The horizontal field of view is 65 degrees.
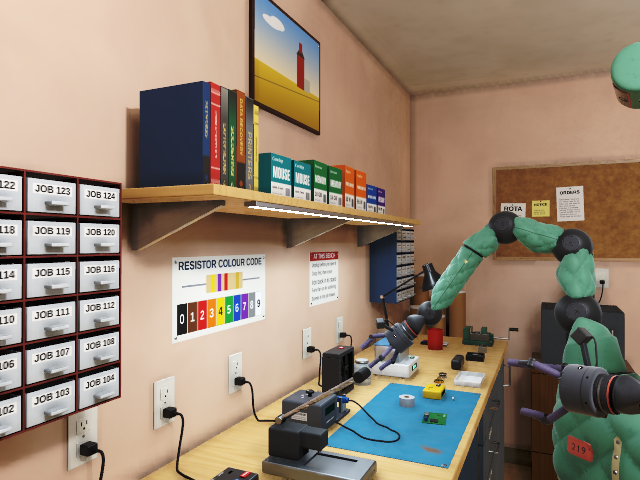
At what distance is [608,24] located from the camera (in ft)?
7.711

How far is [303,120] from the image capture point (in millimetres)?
1930

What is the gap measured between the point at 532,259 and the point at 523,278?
0.135m

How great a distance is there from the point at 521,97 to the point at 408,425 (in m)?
2.458

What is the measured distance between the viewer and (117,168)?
111.2cm

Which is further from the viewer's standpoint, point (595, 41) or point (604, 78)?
point (604, 78)

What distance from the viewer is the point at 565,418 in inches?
48.09

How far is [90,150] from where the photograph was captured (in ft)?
3.434

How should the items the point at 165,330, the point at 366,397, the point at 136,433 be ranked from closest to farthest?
the point at 136,433, the point at 165,330, the point at 366,397

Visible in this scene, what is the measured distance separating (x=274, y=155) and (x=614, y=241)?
2502mm

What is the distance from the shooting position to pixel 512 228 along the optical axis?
145.6 centimetres

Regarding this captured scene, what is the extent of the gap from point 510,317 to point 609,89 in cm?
150.3

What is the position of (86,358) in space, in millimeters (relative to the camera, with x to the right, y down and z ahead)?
(-401, 204, 856)

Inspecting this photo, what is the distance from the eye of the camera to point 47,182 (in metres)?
0.790

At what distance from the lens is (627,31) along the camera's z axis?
2.428 metres

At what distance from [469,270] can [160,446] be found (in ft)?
3.238

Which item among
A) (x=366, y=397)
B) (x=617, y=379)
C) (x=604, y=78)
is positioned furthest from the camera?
(x=604, y=78)

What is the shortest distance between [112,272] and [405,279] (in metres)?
2.064

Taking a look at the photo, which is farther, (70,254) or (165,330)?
(165,330)

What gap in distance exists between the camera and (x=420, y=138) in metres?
3.449

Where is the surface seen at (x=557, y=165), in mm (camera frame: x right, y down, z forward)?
(1464, -459, 3071)

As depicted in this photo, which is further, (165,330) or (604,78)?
(604,78)

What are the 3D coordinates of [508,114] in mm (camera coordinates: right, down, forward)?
(1216, -809, 3212)
